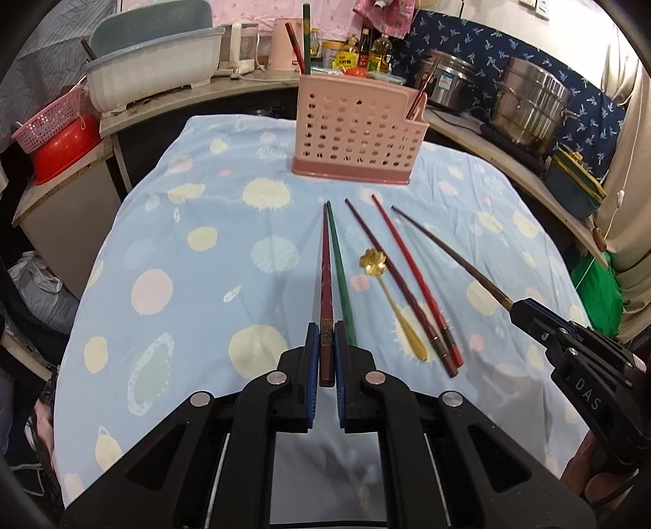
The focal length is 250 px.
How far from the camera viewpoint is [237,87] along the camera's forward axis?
0.506m

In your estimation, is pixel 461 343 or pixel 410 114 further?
pixel 410 114

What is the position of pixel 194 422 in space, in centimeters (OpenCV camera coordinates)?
(-3.4, 4.1, 4.9)

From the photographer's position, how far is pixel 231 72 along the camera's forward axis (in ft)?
1.999

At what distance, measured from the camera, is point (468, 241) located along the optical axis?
30.0cm

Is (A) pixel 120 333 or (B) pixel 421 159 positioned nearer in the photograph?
(A) pixel 120 333

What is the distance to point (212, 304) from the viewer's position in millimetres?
197

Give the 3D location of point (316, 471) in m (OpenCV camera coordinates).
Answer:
(-0.006, 0.138, 0.125)

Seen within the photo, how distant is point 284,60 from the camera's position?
72.9cm

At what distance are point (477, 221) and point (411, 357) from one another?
0.838 ft

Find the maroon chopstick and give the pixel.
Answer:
(326, 285)

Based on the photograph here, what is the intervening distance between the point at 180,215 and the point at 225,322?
15.1 centimetres

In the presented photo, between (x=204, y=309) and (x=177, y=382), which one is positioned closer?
(x=177, y=382)

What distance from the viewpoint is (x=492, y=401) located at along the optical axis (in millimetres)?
166

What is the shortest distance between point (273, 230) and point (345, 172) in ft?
0.495

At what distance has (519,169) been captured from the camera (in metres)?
0.562

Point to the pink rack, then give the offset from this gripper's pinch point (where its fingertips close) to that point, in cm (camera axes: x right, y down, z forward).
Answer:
(358, 134), offset (4.4, -20.7, 16.9)

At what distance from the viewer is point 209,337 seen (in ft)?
0.583

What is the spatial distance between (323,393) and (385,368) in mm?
54
